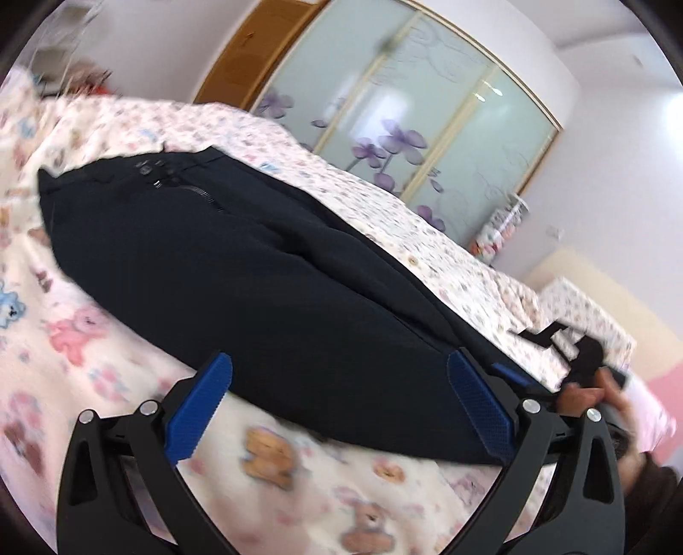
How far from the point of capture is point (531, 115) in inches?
63.84

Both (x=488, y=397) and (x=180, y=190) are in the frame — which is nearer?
(x=488, y=397)

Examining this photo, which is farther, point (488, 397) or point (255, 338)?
point (255, 338)

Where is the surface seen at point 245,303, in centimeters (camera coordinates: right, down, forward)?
(-6.2, 1.6, 16.2)

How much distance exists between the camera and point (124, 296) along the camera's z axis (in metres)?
0.112

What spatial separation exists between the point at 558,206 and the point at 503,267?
714mm

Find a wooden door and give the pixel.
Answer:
[265,47]

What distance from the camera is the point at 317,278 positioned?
242mm

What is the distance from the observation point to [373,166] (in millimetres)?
2048

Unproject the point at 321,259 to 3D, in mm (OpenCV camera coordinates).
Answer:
(-21, -21, 278)

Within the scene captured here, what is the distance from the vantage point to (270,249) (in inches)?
8.64

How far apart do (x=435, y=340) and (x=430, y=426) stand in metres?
0.135

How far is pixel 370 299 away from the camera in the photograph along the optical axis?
29.0cm

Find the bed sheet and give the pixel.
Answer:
(107, 350)

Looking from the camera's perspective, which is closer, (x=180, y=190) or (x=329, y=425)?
(x=329, y=425)

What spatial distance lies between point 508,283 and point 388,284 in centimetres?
112.2

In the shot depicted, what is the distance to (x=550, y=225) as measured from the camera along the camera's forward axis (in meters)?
1.510

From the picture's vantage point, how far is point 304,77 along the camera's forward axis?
5.693 feet

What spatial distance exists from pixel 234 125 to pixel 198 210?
1.948ft
